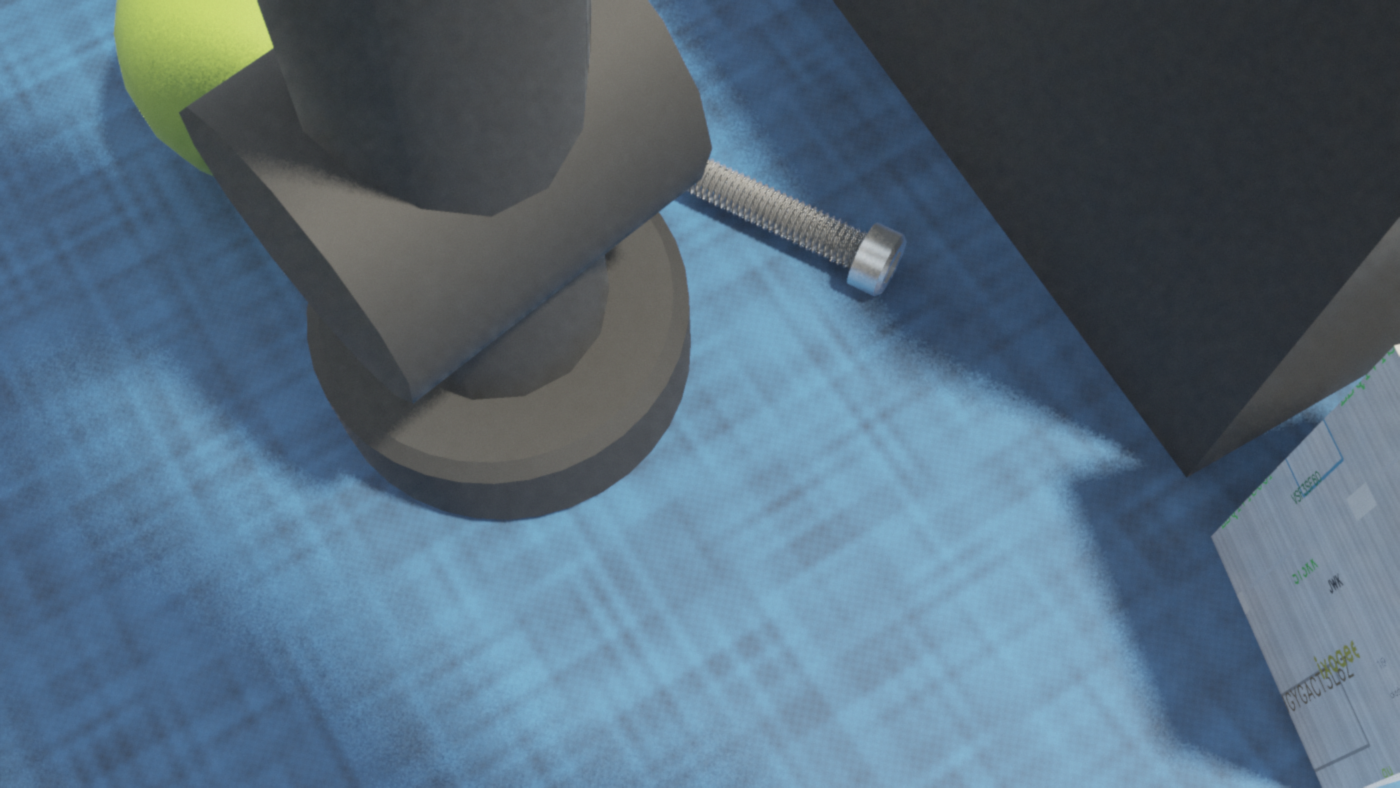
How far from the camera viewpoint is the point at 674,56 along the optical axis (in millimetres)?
299

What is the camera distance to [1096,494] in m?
0.396

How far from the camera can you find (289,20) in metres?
0.231

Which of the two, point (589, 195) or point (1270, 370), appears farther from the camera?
point (1270, 370)

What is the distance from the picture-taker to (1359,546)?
317 millimetres

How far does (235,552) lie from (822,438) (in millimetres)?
157

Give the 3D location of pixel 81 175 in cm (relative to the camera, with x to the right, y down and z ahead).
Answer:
(-18.0, -6.4, 43.8)

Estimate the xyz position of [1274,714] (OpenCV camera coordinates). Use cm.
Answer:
(14.2, 7.9, 37.3)

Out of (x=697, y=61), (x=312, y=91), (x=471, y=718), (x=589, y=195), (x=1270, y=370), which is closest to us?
(x=312, y=91)

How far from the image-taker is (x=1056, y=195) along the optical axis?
38.9cm

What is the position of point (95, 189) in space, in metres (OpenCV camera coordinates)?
(-0.175, -0.059, 0.436)

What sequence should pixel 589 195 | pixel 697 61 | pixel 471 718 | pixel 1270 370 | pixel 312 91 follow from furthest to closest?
pixel 697 61, pixel 471 718, pixel 1270 370, pixel 589 195, pixel 312 91

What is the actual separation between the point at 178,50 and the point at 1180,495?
281 mm

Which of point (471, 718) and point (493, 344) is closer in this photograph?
point (493, 344)

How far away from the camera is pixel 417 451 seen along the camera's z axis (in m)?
0.366

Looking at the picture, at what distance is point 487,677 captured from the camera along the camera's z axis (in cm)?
37.8

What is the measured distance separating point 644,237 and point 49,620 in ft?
0.594

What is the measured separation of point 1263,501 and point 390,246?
21.2 cm

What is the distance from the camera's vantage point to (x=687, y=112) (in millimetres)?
305

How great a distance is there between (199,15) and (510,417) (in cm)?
12.6

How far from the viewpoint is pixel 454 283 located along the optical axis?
0.288 metres

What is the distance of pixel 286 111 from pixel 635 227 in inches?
3.15

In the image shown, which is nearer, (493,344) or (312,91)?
(312,91)
